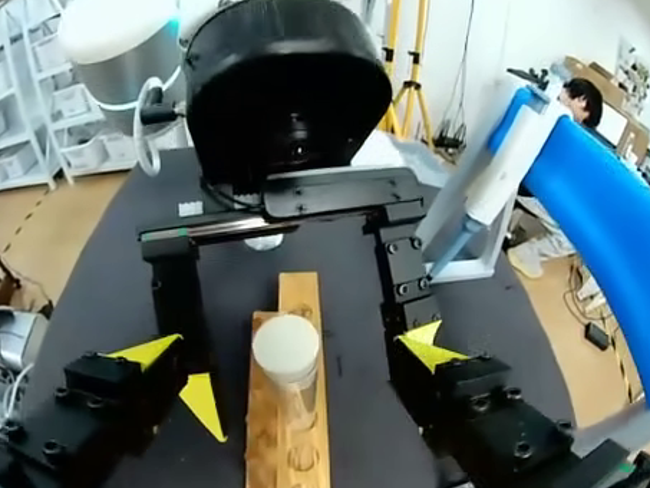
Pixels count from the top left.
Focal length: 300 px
(1) Next: the surface at (162, 71) or the surface at (445, 95), which is closer to the camera? Return JSON.
Solution: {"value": "surface at (162, 71)"}
(2) Of the two, the surface at (221, 468) and the surface at (291, 129), which is closest to the camera? Return JSON.
Solution: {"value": "surface at (291, 129)"}
(3) What's the distance to the surface at (533, 345) from the camera position, in cm? Roughly is fine. Return JSON.
Solution: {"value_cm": 32}
(4) If you measured straight from the surface at (306, 435) to the surface at (221, 468) with a ruler, what would you get, in cm? Roughly is fine. Return JSON.
Solution: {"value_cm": 12}
(5) Which is closer to where the photo was taken from, the surface at (306, 435) or the surface at (79, 270)? Return JSON.
Solution: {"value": "surface at (306, 435)"}
